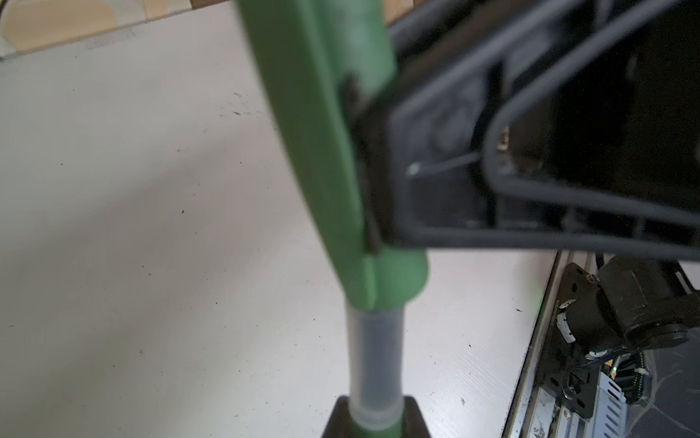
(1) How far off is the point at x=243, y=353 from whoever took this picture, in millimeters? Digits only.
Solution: 302
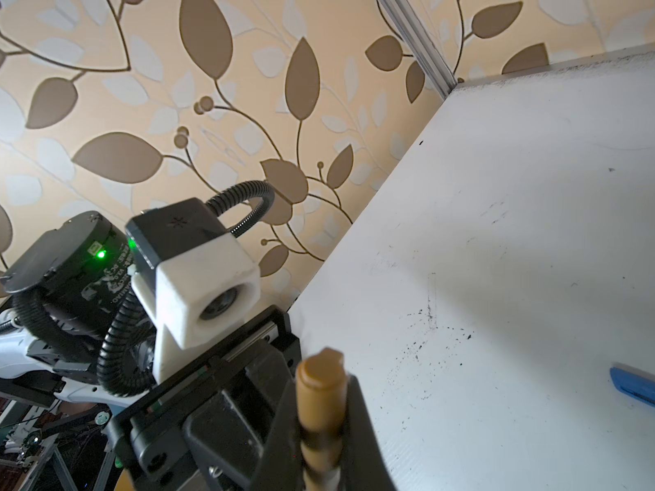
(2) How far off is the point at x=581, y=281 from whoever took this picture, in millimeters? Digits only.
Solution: 298
